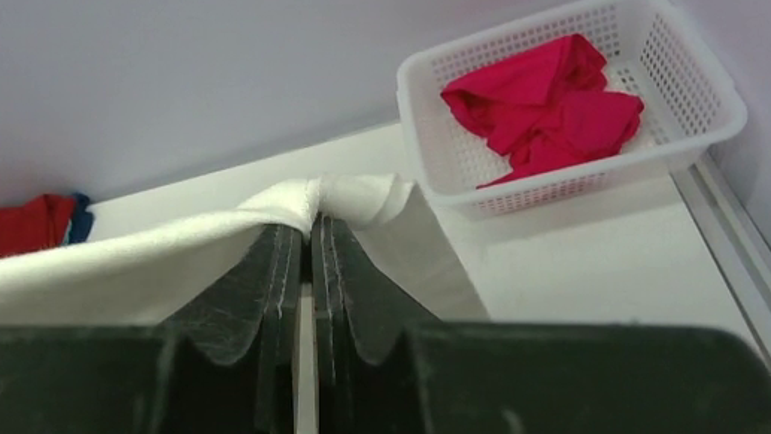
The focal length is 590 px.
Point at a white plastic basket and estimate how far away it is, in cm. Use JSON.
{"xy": [658, 58], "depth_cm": 73.8}
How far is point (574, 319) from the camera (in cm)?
63.1
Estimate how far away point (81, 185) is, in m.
1.041
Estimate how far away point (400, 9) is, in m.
0.778
